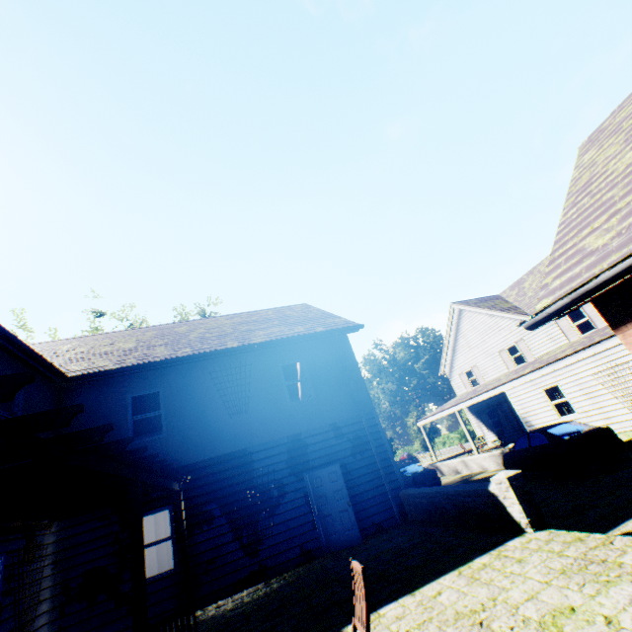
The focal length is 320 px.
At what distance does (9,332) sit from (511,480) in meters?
11.2

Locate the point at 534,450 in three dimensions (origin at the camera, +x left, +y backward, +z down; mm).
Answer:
(-8398, -12133, 5175)

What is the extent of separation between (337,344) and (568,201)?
324 inches

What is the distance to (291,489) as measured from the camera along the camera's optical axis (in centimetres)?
991

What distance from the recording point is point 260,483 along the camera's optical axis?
32.1 feet

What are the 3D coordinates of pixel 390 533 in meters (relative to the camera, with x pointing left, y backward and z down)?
(-2.17, -9.20, 6.34)

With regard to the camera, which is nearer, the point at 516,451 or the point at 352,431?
the point at 352,431

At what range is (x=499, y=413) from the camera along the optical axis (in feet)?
80.6

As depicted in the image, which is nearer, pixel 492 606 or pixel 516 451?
pixel 492 606

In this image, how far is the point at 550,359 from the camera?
15.9 m

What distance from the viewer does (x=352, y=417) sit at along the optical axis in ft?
37.7

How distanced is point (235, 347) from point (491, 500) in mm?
8569

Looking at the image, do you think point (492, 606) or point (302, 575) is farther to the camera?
point (302, 575)

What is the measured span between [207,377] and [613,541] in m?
10.4

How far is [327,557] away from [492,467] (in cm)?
1296

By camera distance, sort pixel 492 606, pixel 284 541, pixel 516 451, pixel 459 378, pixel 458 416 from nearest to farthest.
pixel 492 606, pixel 284 541, pixel 516 451, pixel 458 416, pixel 459 378

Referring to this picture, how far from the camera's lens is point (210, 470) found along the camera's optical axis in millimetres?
9688

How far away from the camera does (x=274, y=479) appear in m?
9.91

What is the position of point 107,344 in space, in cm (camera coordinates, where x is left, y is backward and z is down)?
(906, -1371, 122)

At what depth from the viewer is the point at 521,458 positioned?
42.2 ft

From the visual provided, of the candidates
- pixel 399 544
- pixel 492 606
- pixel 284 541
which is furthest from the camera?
pixel 284 541

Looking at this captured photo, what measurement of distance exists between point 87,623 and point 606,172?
15.0 meters

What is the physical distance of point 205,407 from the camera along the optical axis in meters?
10.6
